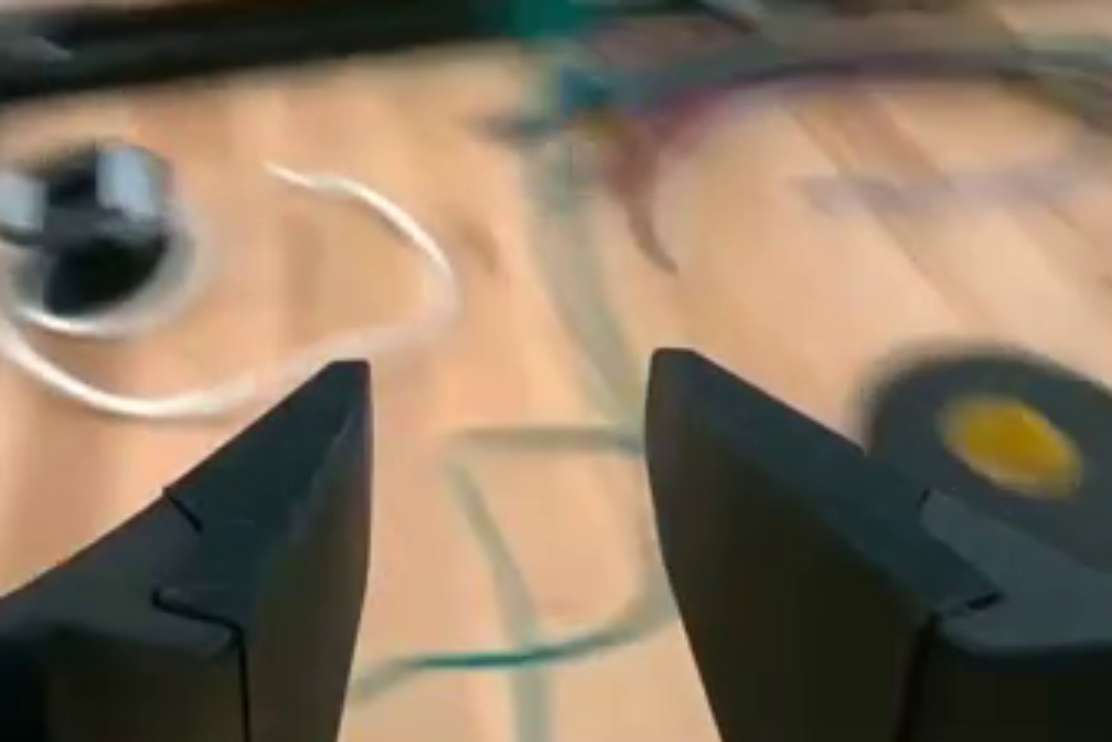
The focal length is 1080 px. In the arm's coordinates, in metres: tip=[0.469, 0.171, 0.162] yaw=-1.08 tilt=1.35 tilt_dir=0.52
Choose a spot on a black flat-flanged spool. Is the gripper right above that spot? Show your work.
Black flat-flanged spool: at (991, 422)
Spot straight below the gripper: below the picture
Offset right in the picture ≈ 0.128 m
Offset up in the picture ≈ 0.133 m
Picture right, in the arm's axes = (cos(yaw), sin(yaw)) = (cos(-1.08), sin(-1.08)) = (0.471, -0.882)
Picture up, in the arm's axes = (-sin(yaw), cos(yaw)) = (0.882, 0.471)
Move = offset right * picture right + offset up * picture up = 0.128 * (0.471, -0.882) + 0.133 * (0.882, 0.471) = (0.178, -0.050) m
New position = tip + move = (0.469, 0.171) + (0.178, -0.050) = (0.647, 0.121) m
Distance to move = sqrt(0.178^2 + (-0.050)^2) = 0.185 m
Lined up (within 0.02 m)? 0.185 >= 0.02, so no
